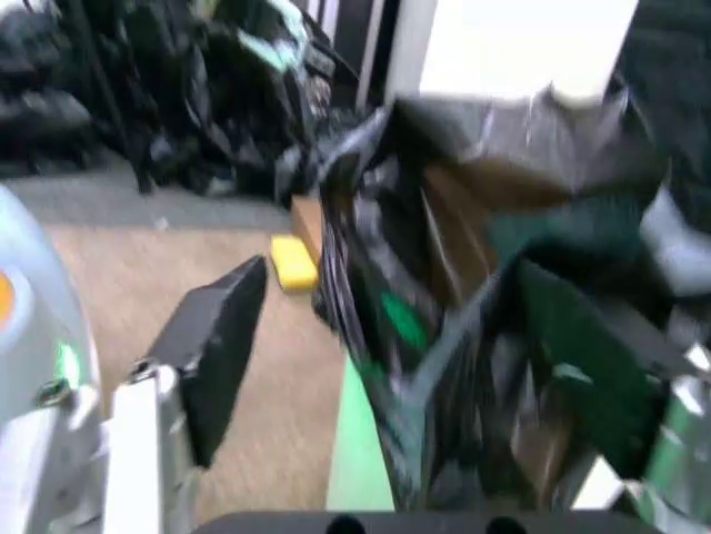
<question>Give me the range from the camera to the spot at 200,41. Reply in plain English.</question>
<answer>From the lens, the spot at 200,41 is about 79.2 centimeters away.</answer>
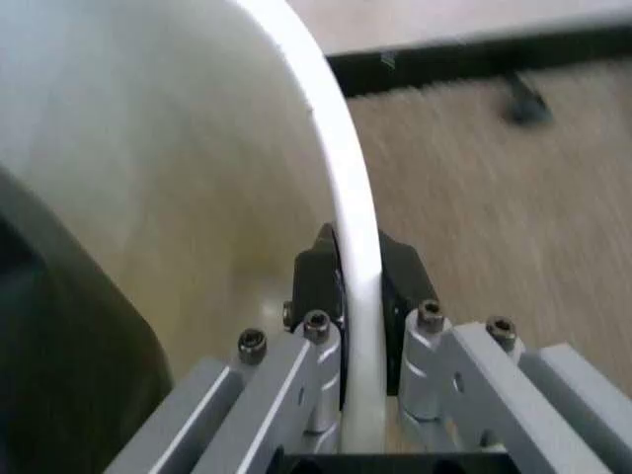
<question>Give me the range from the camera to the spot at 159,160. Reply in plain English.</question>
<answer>From the lens, the spot at 159,160 is about 19.6 centimeters away.</answer>
